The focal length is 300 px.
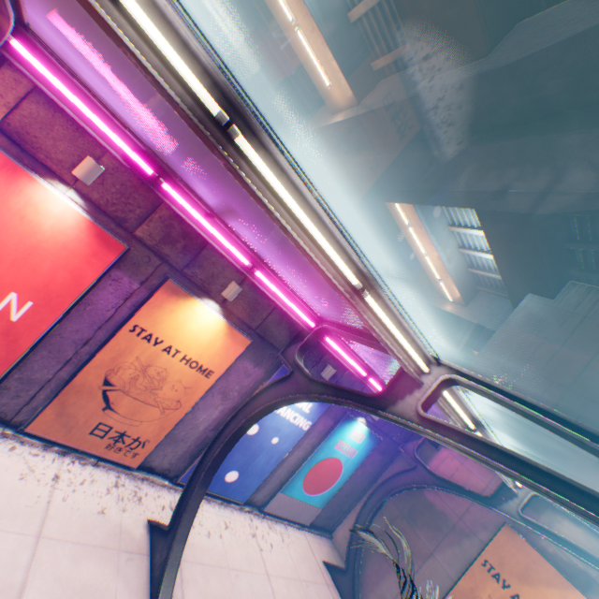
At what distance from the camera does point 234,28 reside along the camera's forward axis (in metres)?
22.5

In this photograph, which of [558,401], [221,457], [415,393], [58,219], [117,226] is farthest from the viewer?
[558,401]

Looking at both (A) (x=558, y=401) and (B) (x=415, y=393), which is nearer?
(B) (x=415, y=393)

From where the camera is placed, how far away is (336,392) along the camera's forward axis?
595cm

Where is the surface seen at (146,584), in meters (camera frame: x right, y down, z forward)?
(-2.98, 5.56, 5.84)

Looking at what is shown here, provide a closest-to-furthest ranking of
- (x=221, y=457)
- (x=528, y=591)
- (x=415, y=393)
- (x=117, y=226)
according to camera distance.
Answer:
1. (x=415, y=393)
2. (x=117, y=226)
3. (x=221, y=457)
4. (x=528, y=591)

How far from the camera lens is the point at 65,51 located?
15.9 ft

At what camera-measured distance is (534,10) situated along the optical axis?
750cm

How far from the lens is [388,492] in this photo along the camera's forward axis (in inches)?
427

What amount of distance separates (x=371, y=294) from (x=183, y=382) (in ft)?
18.3

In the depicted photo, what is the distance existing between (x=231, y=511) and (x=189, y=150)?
1020cm

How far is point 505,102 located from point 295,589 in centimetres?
1416

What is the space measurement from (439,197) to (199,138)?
11.3m

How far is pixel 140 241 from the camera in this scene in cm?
618

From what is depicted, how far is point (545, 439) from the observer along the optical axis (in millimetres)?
10328

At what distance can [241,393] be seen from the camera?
27.8 feet

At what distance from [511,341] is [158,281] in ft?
45.9

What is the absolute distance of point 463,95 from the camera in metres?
7.82

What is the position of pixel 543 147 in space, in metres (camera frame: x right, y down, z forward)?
(5.51, -3.44, 6.77)

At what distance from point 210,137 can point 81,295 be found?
16.7ft

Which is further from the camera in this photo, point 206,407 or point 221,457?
point 206,407

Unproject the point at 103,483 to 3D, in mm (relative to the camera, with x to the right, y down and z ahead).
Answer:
(-4521, 4241, 6906)

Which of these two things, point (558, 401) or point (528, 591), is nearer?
point (528, 591)
